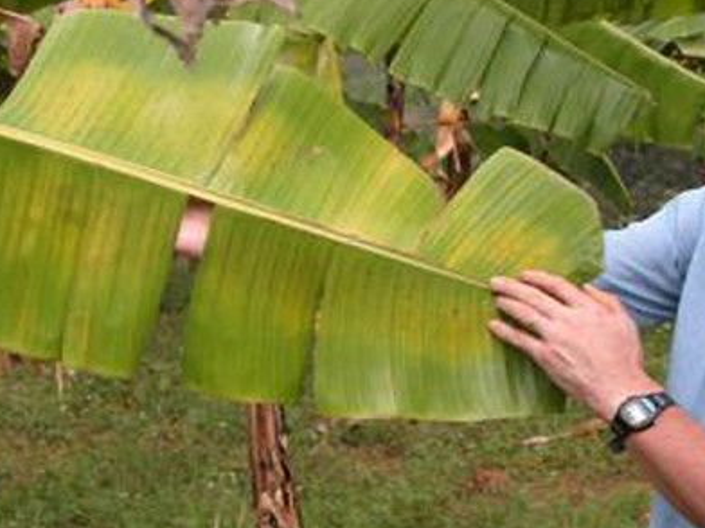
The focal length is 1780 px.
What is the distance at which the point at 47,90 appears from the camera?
205 cm

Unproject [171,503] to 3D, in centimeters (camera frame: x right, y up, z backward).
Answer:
(-56, -74, -548)

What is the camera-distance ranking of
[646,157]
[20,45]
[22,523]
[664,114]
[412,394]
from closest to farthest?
[412,394] → [20,45] → [664,114] → [22,523] → [646,157]

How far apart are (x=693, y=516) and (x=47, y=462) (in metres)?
4.65

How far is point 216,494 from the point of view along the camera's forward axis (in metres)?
5.63

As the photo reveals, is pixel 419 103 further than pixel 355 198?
Yes

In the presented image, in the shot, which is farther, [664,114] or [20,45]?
[664,114]

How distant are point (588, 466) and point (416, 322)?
419cm

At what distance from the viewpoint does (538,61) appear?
3336 millimetres

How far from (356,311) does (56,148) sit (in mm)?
380

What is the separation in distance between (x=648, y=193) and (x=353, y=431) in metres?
3.98

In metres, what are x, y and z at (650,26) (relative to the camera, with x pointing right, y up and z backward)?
(0.77, 0.62, -4.62)

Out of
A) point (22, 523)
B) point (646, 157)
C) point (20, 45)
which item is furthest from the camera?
point (646, 157)

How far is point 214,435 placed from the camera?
6486 mm

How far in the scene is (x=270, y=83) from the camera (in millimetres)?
1987

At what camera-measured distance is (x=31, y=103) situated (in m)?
2.04

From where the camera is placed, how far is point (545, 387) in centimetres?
181

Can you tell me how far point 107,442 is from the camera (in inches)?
250

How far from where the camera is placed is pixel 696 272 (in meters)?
1.88

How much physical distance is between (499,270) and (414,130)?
161 inches

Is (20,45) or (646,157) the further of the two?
(646,157)

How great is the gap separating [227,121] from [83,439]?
4.62 meters

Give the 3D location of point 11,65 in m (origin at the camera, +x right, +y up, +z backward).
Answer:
(-0.62, 0.36, -3.25)
